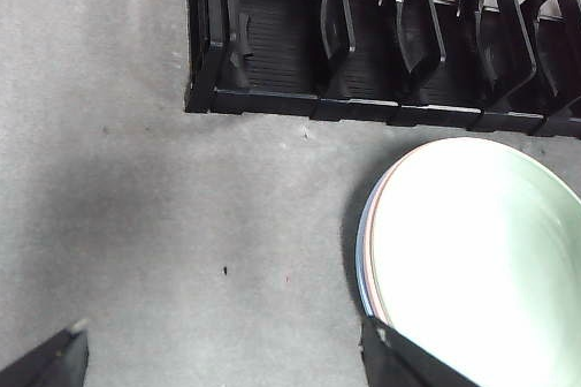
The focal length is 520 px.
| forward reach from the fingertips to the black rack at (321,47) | 30 centimetres. |
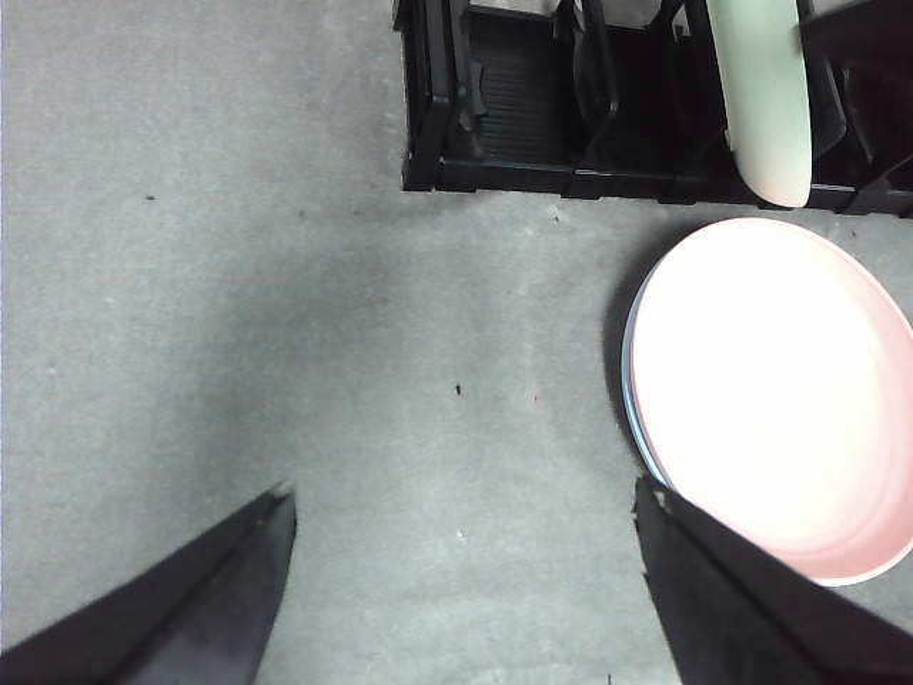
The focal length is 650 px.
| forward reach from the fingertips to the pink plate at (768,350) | 26 centimetres. |
